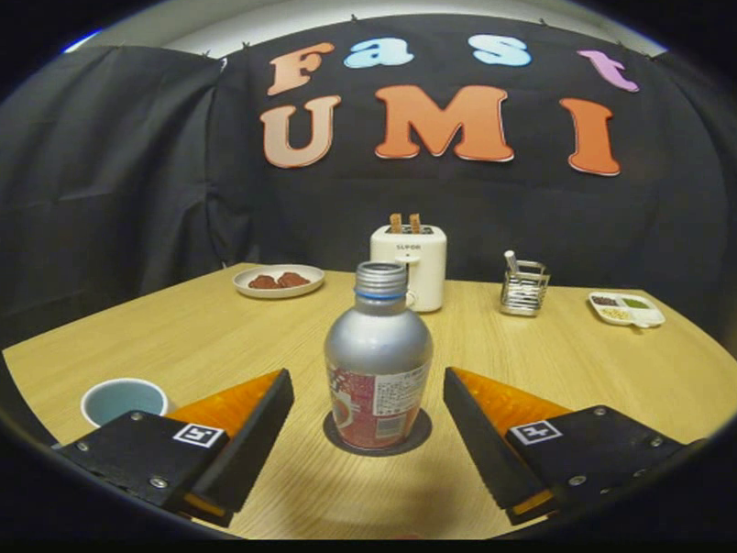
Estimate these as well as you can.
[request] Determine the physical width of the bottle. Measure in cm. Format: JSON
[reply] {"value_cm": 7.0}
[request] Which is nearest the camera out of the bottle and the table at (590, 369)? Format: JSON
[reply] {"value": "bottle"}
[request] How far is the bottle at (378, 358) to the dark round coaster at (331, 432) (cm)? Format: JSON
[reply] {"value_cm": 14.4}
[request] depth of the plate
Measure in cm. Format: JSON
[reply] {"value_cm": 68.9}
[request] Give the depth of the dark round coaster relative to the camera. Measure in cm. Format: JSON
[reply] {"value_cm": 23.8}
